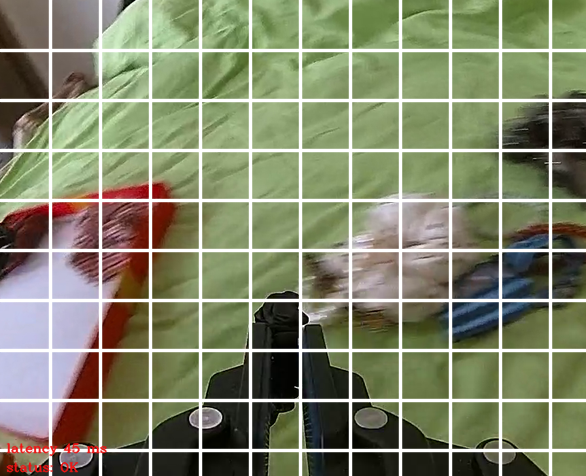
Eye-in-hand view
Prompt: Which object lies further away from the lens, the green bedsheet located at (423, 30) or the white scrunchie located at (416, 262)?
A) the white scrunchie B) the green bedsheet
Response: B

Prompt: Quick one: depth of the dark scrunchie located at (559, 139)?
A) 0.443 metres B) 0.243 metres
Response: B

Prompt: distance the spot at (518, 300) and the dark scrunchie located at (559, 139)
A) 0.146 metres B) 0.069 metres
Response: A

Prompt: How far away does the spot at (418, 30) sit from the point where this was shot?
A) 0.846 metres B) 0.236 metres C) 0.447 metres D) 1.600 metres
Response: C

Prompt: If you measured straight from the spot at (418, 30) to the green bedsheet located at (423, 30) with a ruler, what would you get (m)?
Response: 0.006 metres

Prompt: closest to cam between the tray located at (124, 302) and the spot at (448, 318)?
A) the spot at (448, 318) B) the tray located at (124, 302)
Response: A

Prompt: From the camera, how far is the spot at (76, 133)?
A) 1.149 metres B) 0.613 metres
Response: B

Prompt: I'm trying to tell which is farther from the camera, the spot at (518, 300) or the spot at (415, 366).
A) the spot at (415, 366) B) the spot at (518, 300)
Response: A

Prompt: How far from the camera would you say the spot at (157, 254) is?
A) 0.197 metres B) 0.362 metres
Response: B

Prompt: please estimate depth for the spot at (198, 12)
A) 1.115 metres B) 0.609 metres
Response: B

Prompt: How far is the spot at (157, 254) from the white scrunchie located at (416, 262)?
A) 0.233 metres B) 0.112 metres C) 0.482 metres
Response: A

